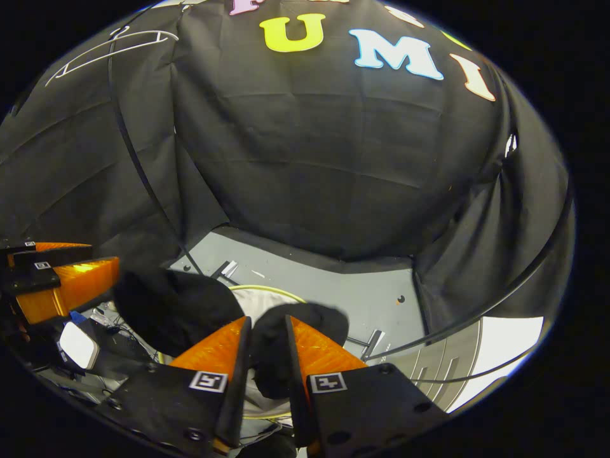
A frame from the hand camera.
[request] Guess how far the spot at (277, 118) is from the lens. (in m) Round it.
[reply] 0.72 meters
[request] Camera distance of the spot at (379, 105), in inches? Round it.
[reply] 24 inches
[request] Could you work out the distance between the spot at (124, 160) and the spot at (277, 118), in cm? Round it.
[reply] 72 centimeters
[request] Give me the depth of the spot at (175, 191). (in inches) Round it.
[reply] 36 inches
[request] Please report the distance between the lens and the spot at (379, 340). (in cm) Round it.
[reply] 67 centimeters
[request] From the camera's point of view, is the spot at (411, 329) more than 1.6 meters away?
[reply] no
